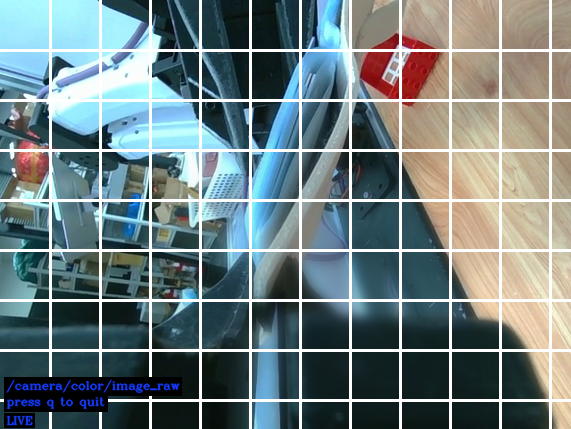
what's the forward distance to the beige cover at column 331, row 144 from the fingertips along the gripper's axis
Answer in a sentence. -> The remaining forward travel before the fingers are even with the beige cover at column 331, row 144 is 0.6 cm.
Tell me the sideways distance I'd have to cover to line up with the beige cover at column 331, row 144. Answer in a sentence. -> Seen from the wrist camera, the beige cover at column 331, row 144 is offset from the fingertips by 1.9 cm right.
